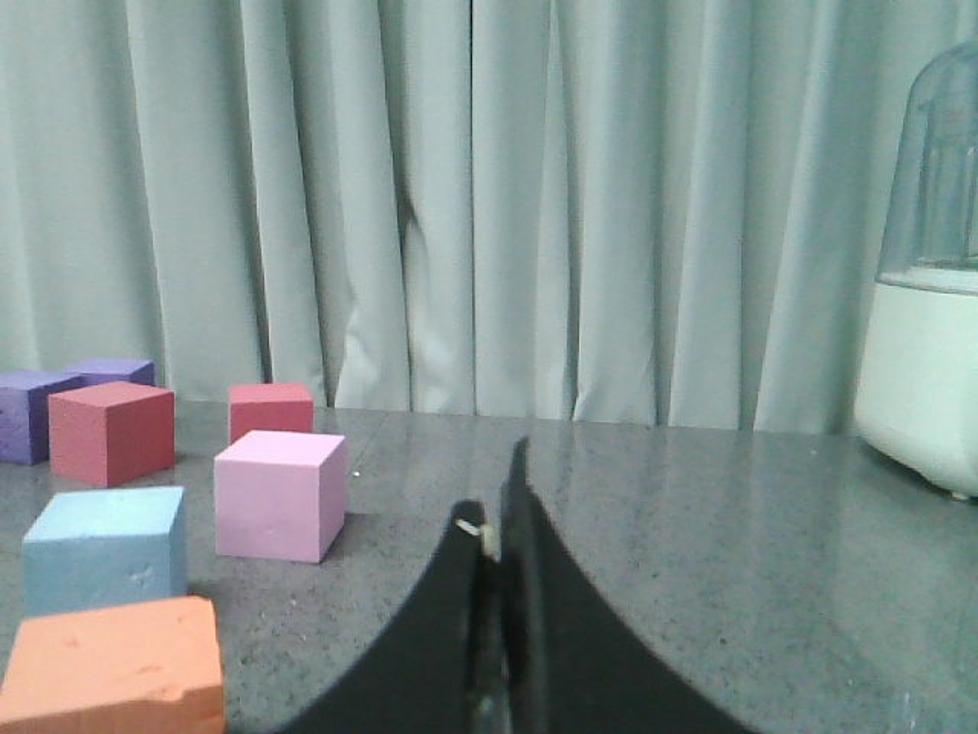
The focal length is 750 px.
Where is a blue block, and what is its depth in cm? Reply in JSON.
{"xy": [106, 545], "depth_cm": 33.9}
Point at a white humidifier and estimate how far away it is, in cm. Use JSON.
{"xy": [925, 352], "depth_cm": 61.9}
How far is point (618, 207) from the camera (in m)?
0.736
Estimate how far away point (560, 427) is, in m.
0.765
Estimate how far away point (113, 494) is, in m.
0.383
